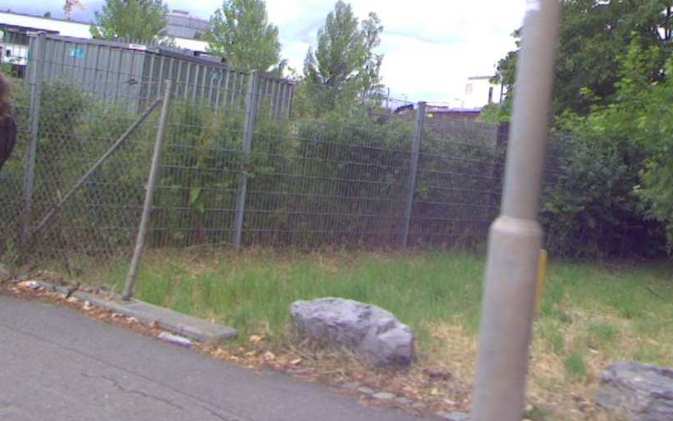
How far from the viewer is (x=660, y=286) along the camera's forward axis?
10716 millimetres

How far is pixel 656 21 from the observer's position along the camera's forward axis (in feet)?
102

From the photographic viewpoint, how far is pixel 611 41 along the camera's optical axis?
3144cm

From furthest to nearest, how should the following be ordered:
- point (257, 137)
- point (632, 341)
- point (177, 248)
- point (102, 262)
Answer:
point (257, 137) > point (177, 248) > point (102, 262) > point (632, 341)

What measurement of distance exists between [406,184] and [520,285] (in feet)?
6.34

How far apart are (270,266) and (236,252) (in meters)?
0.53

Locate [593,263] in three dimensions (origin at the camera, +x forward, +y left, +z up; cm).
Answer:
(1273, -411, -82)

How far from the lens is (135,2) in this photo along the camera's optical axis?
1927 inches

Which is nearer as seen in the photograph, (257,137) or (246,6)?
(257,137)

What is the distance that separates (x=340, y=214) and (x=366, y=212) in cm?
39

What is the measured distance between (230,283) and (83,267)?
4.13 ft

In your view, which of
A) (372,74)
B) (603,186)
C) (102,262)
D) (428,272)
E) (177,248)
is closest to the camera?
(102,262)

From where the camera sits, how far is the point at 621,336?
6952 mm

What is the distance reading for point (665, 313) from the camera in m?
8.50

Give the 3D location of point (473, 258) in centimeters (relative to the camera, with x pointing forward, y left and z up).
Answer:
(1086, -185, -61)

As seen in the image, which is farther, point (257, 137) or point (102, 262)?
point (257, 137)

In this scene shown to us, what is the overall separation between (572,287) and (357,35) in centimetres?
4324

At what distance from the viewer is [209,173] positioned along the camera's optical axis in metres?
8.83

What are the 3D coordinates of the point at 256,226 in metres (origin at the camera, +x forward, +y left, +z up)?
(9.43, 0.89, -0.17)

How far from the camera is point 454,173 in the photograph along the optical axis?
1270 cm

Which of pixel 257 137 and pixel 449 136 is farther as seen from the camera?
pixel 449 136

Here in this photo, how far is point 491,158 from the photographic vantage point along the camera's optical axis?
459 inches

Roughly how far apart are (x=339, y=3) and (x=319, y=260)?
165 ft
